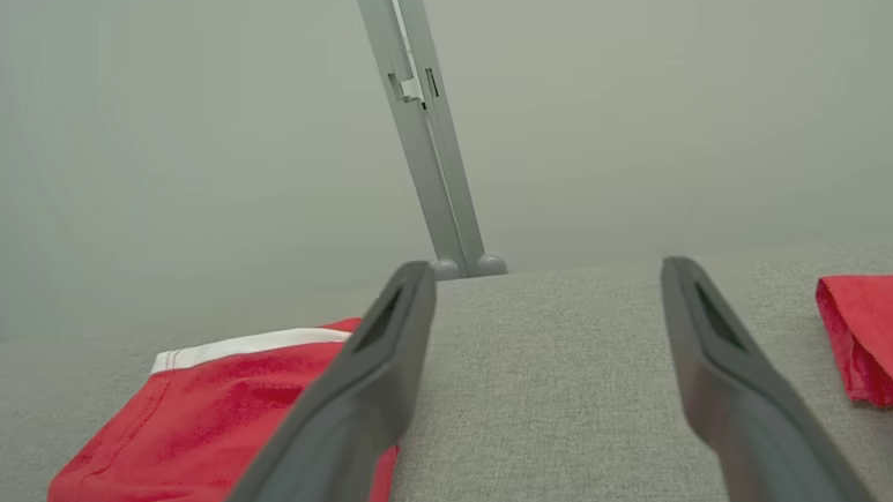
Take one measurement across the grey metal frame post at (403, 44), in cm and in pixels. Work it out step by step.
Real span ~ 7.4 cm
Edges: (374, 53), (431, 37)
Span in the image = sqrt((431 - 374)**2 + (53 - 37)**2) = 59 px
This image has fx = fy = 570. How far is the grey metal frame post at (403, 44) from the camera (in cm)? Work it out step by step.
Depth = focal length * real span / span in the image = 570 * 7.4 / 59 = 71.5 cm
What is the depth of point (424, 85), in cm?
71.0
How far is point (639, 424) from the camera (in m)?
0.29
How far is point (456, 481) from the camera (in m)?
0.28
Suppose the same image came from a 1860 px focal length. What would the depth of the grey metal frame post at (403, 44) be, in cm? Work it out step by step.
Depth = focal length * real span / span in the image = 1860 * 7.4 / 59 = 233.3 cm
